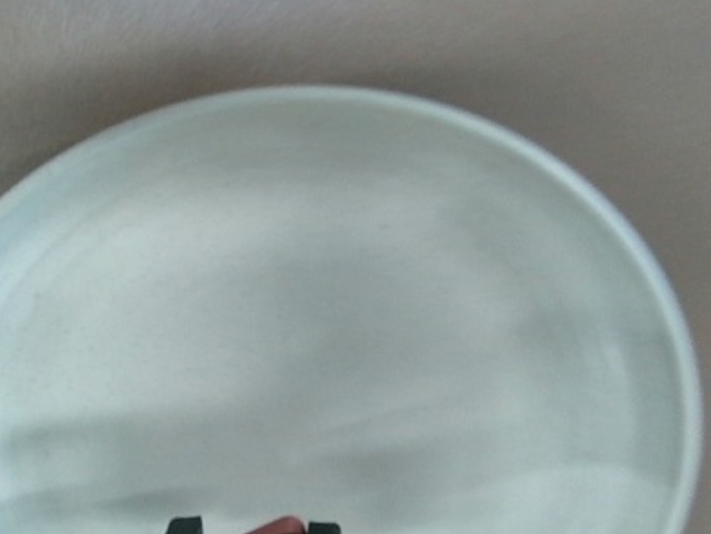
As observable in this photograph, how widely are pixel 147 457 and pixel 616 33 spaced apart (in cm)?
15.8

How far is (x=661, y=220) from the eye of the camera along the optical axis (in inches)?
7.36

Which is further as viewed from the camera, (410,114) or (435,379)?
(435,379)

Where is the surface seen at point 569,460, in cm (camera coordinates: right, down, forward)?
(5.9, 5.4, 19.5)

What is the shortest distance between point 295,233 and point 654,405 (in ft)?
0.327

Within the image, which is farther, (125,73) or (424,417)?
(424,417)

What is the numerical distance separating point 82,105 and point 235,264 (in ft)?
0.166

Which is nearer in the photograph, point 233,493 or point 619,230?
point 619,230

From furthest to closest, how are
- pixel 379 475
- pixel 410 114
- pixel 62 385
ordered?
pixel 379 475
pixel 62 385
pixel 410 114

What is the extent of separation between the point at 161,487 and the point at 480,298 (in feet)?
0.325

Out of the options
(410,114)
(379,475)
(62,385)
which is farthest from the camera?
(379,475)

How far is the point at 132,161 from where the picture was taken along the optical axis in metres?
0.150

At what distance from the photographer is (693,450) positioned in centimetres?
17.7

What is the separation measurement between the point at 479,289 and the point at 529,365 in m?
0.026

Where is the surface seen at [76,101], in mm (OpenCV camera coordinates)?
(-64, -38, 157)

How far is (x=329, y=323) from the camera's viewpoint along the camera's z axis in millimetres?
178

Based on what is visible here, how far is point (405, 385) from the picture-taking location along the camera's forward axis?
0.611ft

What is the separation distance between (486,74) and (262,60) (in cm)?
5.3

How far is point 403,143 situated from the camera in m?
0.159

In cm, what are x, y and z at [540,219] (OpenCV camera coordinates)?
(4.3, -1.1, 16.8)

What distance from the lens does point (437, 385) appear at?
18.8cm

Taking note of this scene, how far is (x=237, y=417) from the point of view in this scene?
0.181 metres

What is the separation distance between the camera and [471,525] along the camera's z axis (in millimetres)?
200
